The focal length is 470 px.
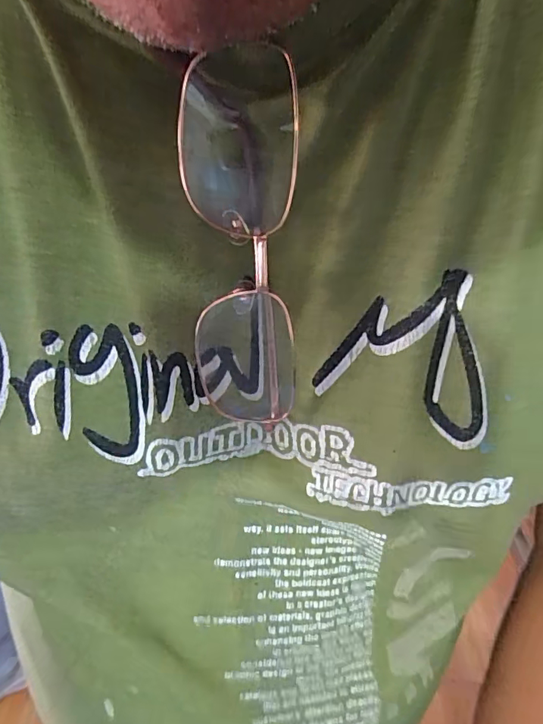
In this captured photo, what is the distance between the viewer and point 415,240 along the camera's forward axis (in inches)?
5.85

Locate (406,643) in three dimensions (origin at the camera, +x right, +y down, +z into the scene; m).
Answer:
(0.066, 0.138, 0.230)

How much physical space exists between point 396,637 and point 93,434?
177mm

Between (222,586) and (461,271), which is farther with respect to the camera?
(222,586)

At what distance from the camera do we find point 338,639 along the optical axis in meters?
0.219

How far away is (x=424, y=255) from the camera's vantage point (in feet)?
0.487

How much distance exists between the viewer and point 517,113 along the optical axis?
0.138 m

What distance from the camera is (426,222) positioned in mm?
146

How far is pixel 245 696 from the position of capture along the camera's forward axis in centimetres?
21.2

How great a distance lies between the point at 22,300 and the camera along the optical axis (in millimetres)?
147

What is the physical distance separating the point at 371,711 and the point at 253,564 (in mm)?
89

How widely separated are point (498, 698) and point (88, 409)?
9.10 inches

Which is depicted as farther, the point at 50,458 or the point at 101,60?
the point at 50,458

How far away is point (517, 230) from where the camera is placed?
144mm

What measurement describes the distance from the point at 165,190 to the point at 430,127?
82 mm

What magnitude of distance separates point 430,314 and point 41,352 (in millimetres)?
126

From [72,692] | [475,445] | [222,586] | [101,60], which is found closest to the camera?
[101,60]

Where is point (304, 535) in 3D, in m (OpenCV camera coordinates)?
(0.015, 0.078, 0.212)

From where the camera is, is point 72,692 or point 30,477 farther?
point 72,692

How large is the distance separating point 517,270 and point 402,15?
0.080m

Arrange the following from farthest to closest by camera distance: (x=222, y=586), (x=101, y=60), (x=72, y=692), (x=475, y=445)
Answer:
1. (x=72, y=692)
2. (x=222, y=586)
3. (x=475, y=445)
4. (x=101, y=60)

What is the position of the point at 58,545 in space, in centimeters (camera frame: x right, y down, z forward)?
(-9.4, 8.1, 20.8)

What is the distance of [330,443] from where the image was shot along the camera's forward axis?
180 millimetres
